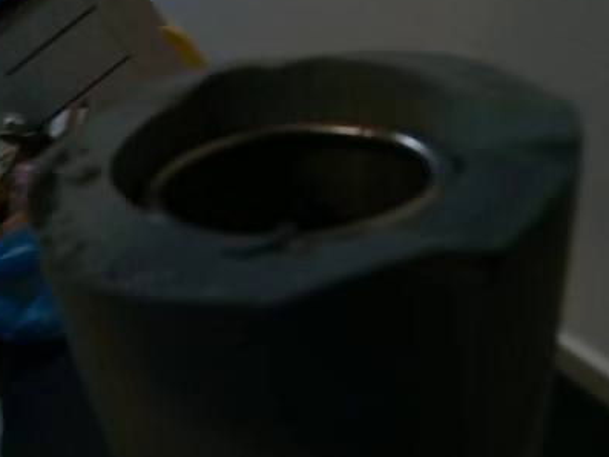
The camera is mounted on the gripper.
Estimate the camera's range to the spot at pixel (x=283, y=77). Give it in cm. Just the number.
9.3
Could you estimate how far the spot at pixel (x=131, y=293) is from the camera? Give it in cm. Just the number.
5.9
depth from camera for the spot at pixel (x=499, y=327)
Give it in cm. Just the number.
6.6
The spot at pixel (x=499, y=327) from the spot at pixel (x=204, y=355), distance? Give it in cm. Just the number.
3.0
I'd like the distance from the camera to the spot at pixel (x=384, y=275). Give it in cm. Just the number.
5.8
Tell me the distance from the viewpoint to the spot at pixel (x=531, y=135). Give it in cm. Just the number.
7.7
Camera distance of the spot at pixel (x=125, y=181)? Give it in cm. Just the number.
8.1
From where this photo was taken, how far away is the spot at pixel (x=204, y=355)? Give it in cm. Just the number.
5.9
